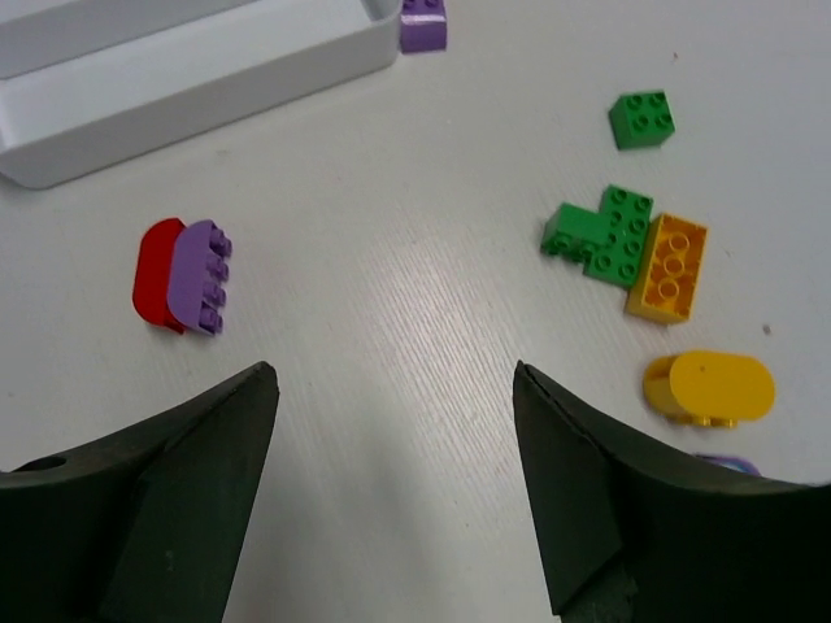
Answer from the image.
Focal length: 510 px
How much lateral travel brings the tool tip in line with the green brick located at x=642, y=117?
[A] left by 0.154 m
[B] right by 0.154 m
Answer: [B] right by 0.154 m
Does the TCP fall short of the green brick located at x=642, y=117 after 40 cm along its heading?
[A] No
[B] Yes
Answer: [A] No
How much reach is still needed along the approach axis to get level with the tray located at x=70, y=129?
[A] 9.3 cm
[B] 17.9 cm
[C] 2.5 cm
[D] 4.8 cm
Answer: [B] 17.9 cm
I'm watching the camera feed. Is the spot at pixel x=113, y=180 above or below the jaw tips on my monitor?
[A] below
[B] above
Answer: [B] above
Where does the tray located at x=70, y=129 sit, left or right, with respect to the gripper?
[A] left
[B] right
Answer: [A] left
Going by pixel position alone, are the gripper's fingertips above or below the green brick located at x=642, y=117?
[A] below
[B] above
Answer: [A] below
